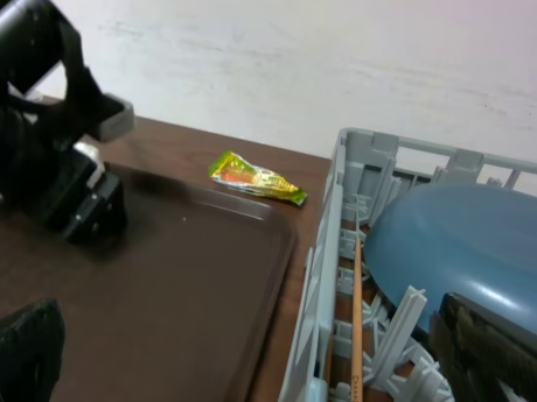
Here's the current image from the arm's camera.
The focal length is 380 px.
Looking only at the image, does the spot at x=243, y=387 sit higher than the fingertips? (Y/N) N
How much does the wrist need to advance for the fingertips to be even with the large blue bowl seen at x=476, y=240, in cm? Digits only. 15.3
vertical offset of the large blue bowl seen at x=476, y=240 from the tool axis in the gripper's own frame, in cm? down by 6.9
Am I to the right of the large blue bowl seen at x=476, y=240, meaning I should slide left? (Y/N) N
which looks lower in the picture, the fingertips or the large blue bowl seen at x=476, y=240 the fingertips
